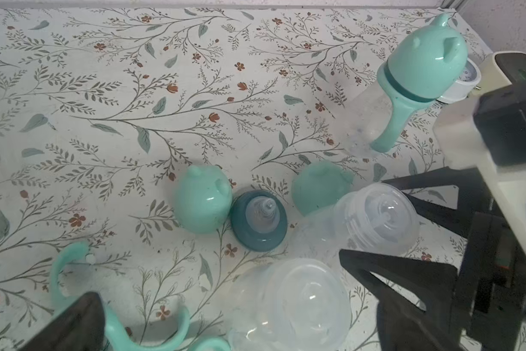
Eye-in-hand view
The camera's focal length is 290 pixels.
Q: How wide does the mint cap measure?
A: I'd say 6.2 cm.
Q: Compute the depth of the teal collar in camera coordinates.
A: Approximately 30.7 cm.
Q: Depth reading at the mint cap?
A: It's about 28.7 cm away.
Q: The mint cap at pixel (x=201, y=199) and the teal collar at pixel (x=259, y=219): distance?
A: About 6.7 cm apart.
